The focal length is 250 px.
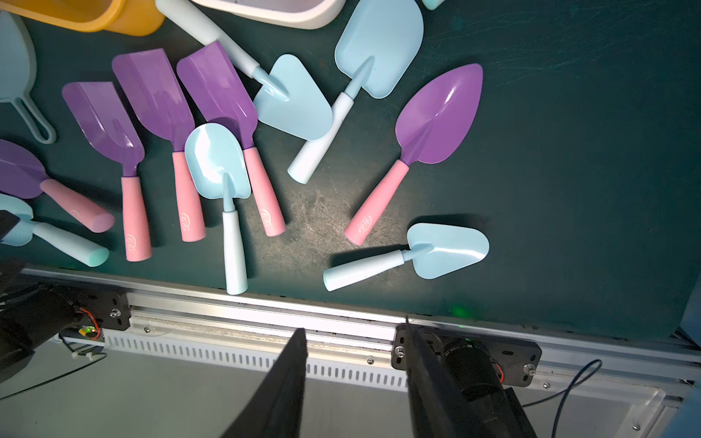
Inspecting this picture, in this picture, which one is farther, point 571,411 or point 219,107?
point 571,411

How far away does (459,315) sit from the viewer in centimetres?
34.2

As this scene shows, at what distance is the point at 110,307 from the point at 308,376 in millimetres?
314

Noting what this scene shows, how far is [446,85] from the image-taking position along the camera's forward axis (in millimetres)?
252

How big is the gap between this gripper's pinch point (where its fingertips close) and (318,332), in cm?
30.5

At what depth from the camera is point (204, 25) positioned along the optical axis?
9.45 inches

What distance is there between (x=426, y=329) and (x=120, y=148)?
1.472 ft

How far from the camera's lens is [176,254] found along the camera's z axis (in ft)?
1.133

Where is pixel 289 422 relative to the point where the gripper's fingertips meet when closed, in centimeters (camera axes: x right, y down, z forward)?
(-2.0, 1.1, -1.9)

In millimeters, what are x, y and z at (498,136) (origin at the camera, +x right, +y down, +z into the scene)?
(165, -73, 274)

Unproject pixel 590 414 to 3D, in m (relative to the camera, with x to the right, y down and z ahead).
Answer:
(0.364, 0.294, 0.373)

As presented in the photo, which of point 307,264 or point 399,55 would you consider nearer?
point 399,55

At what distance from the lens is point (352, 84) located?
25.9cm

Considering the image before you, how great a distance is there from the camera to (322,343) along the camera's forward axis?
1.214 feet

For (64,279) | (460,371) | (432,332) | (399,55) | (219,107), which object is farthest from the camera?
(64,279)

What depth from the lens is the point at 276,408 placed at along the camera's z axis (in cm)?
6.1

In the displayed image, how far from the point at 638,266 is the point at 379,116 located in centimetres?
36.4

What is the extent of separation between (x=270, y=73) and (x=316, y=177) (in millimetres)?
116

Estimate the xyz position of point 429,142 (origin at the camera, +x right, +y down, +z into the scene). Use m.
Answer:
(0.088, -0.068, 0.277)

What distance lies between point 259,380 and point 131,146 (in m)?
0.367

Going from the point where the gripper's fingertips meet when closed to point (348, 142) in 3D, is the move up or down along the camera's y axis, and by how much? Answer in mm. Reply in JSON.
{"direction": "up", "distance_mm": 121}

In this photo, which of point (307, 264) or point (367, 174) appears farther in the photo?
point (307, 264)

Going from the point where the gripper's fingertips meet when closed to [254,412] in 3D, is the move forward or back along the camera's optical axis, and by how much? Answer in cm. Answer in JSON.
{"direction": "back", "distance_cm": 3.6}

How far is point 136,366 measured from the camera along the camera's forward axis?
41.2 centimetres

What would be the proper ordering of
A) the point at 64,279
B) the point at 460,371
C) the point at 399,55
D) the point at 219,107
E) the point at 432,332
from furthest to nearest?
the point at 64,279
the point at 432,332
the point at 460,371
the point at 219,107
the point at 399,55

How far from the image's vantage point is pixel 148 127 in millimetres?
284

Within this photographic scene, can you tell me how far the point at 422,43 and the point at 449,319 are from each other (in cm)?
32.5
